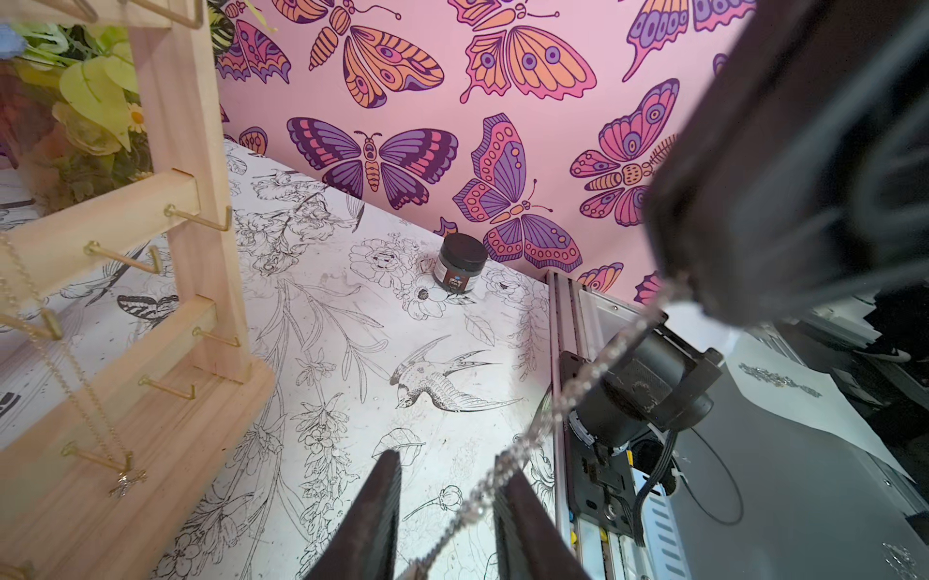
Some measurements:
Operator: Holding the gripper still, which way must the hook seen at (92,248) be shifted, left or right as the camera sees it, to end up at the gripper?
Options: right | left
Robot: right
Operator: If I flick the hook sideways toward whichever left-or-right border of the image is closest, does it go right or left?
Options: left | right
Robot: left
